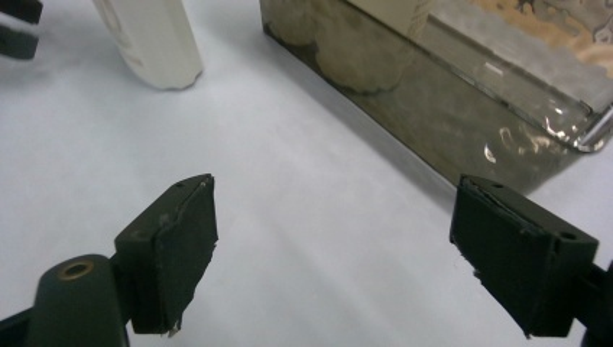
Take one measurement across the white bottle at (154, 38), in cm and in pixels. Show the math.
Real span ≈ 5.3 cm
Opposite edges: (120, 50), (189, 27)
Span in the image = √((189 − 120)² + (50 − 27)²) = 73 px
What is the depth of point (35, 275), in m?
0.181
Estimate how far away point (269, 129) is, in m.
0.238
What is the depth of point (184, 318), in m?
0.170
